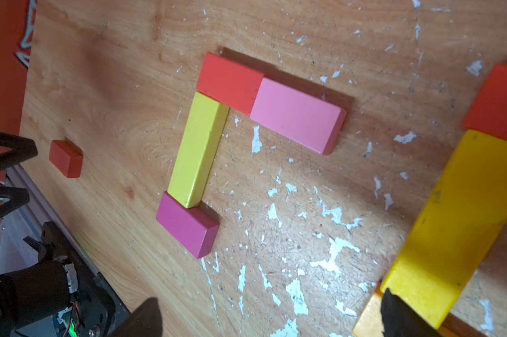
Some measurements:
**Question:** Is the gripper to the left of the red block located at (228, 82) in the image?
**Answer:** No

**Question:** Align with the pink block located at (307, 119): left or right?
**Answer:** Right

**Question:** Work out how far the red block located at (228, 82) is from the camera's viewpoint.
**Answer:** 7 in

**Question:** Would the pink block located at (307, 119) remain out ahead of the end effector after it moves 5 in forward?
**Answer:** No

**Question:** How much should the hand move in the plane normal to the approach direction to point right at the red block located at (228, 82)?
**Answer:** Left: 1 in / up: 2 in

